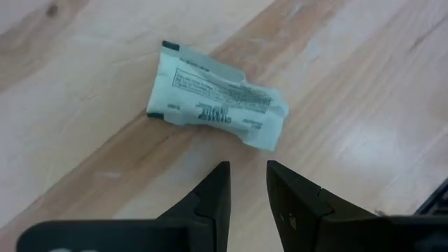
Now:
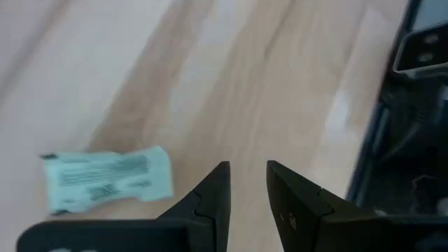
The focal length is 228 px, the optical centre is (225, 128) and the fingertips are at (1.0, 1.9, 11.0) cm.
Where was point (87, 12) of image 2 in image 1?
out of view
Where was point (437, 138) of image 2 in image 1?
out of view
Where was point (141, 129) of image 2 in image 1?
[268, 61]
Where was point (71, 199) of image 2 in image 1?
[176, 105]
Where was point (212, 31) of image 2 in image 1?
out of view
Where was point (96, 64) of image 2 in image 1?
out of view
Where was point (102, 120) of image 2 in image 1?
[237, 31]
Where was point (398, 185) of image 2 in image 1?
out of view
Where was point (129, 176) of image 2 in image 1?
[243, 107]
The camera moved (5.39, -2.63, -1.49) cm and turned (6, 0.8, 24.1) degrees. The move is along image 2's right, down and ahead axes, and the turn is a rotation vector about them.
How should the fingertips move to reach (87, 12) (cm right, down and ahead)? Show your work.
Match in image 1: out of view, so can't triangulate
Estimated depth ≈ 11.9 cm
Right of the camera ≈ -7.3 cm
Down from the camera ≈ -6.2 cm
From the fingertips = (right, down, depth) − fingertips = (-7.3, -6.2, 11.9) − (1.0, 1.9, 11.0) = (-8.3, -8.1, 0.9) cm
Between the fingers? no
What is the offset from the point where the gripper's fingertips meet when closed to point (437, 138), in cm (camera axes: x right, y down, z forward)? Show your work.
Match in image 1: out of view, so can't triangulate
Estimated depth ≈ 18.2 cm
Right of the camera ≈ 17.1 cm
Down from the camera ≈ 0.8 cm
From the fingertips = (right, down, depth) − fingertips = (17.1, 0.8, 18.2) − (1.0, 1.9, 11.0) = (16.1, -1.1, 7.2) cm
Between the fingers? no
